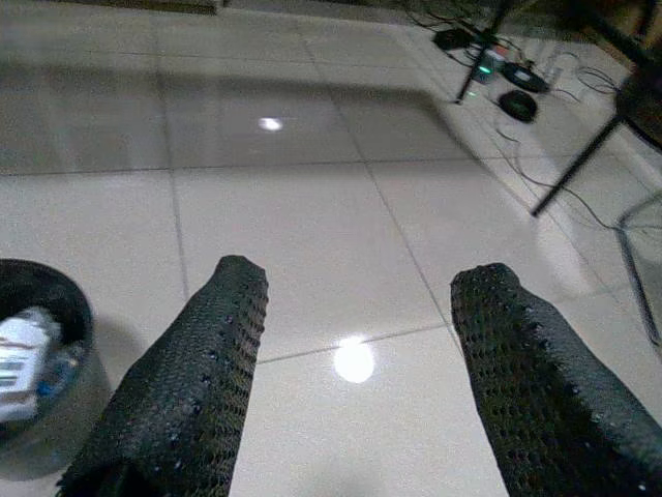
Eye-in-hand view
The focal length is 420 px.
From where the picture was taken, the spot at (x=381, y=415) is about 30.1 inches away.
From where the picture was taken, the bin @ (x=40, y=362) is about 21.9 inches away.
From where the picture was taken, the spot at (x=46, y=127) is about 39.4 inches away.
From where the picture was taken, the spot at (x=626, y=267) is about 44.8 inches away.
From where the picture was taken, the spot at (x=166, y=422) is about 2.1 inches away.
